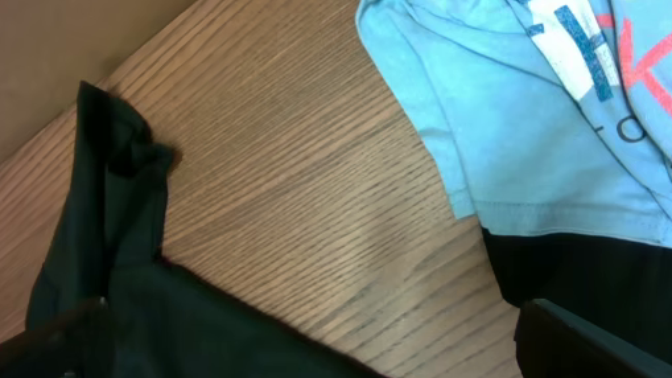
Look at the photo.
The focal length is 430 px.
> How far is the black cloth at <203, 350> laterally from where the fingertips are, in cm?
left: 8.3 centimeters
> How far ahead along the tool axis is the black cloth at <203, 350> from the TCP, in cm?
15.7 centimeters
